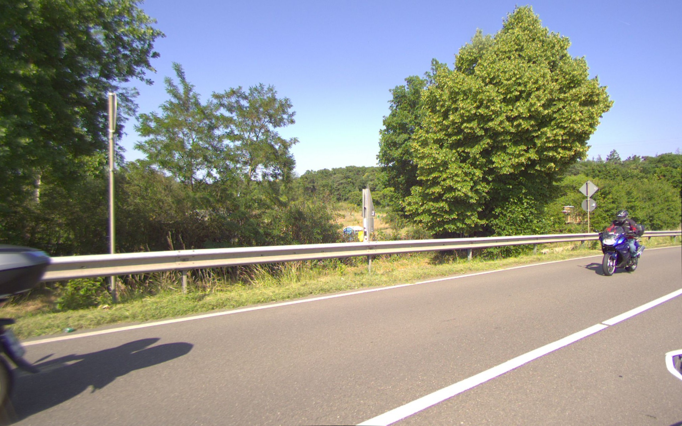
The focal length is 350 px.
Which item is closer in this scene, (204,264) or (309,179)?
(204,264)

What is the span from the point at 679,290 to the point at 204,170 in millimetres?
15613

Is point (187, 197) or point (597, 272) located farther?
point (187, 197)

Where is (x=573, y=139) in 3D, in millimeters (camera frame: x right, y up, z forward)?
(9274, 2959, 14135)

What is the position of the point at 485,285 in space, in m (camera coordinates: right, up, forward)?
(2.96, -1.41, 7.27)

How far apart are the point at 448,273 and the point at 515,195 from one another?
31.6ft

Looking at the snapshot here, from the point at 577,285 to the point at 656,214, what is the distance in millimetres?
46204

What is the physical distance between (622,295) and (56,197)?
58.0ft

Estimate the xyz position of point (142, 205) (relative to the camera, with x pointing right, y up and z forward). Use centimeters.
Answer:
(-938, 46, 1630)

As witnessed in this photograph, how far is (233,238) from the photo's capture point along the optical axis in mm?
17209

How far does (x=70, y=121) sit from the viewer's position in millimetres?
7473

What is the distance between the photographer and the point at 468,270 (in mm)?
9293

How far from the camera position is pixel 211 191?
15510 mm

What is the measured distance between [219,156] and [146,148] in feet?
11.9

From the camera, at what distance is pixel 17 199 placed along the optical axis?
367 inches

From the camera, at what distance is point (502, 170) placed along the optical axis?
14.5 m

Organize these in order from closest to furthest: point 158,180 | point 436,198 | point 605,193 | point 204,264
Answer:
point 204,264, point 436,198, point 158,180, point 605,193

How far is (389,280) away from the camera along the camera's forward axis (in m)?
7.62

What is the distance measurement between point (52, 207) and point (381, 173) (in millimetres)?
18162

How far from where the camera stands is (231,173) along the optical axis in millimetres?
15121

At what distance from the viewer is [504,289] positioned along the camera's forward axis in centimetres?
696

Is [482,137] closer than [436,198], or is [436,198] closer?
[482,137]

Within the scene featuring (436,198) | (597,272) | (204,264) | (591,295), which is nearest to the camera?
(204,264)
